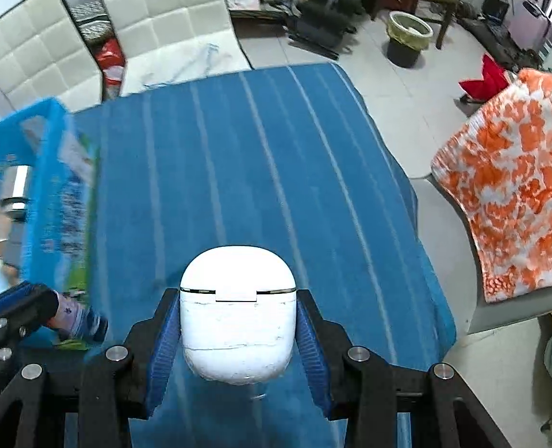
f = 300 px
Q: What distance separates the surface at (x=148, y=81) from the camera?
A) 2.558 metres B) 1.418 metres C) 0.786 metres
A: C
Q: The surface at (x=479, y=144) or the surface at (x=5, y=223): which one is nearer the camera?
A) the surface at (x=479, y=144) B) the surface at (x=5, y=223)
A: B
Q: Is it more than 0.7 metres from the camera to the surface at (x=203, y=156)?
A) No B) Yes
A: A
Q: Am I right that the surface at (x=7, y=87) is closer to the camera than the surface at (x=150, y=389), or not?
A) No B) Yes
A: A
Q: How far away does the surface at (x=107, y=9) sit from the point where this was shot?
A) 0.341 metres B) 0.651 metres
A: B
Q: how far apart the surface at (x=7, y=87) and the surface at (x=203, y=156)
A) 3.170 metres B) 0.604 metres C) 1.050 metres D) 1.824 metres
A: C
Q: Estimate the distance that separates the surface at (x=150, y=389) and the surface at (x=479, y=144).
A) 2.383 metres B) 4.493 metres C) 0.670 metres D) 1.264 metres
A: C
